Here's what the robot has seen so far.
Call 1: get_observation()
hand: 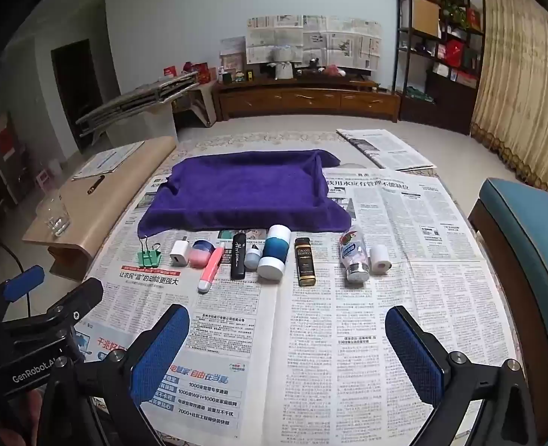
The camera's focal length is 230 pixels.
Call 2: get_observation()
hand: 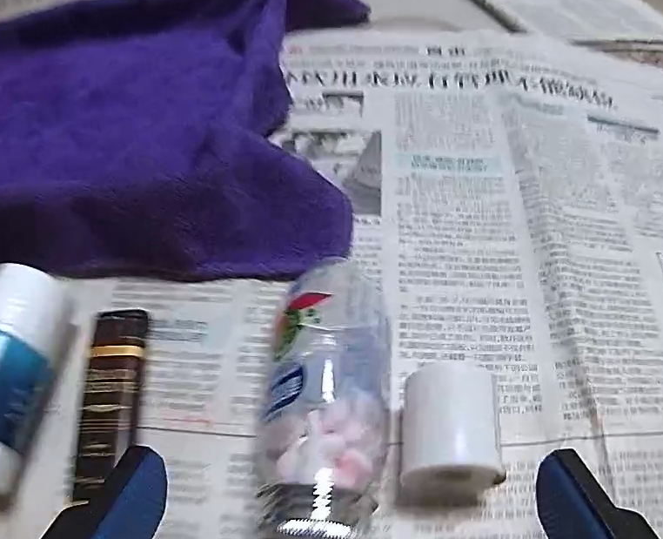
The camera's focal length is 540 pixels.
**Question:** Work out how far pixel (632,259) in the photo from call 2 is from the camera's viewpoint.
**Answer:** That's 20.4 cm.

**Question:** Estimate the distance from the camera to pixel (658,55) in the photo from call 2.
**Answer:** 33.2 cm.

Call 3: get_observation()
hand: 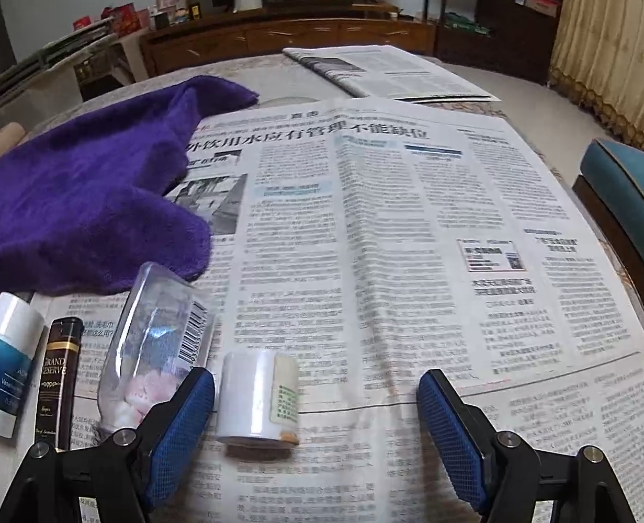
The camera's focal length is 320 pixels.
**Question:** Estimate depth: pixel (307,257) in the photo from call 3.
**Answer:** Pixel (307,257) in the photo from call 3 sits about 16.5 cm away.

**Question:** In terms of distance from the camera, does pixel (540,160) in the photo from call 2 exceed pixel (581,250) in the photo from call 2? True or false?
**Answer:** True.

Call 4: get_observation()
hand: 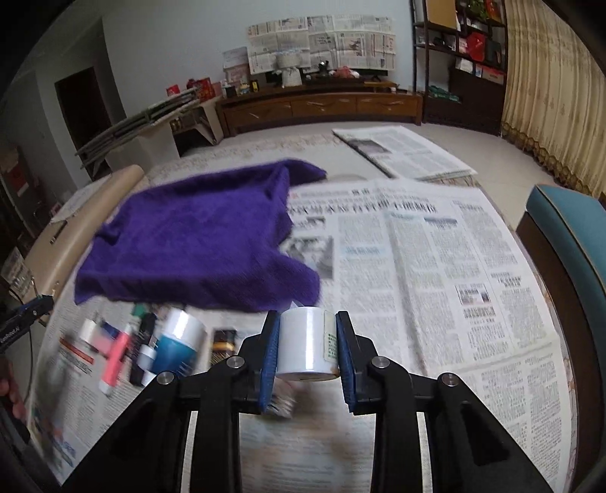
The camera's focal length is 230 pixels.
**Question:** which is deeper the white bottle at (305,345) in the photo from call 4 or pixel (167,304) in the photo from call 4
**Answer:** Pixel (167,304) in the photo from call 4 is deeper.

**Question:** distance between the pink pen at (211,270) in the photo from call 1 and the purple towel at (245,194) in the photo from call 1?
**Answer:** About 18.7 cm, straight-line.

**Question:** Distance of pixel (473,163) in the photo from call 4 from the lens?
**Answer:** Pixel (473,163) in the photo from call 4 sits about 123.2 cm away.

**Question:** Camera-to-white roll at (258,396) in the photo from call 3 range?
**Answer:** Close to 9.5 cm.

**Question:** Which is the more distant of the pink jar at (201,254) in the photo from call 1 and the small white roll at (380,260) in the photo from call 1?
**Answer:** The pink jar.

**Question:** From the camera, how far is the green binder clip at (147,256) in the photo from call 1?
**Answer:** Depth: 34.8 cm.

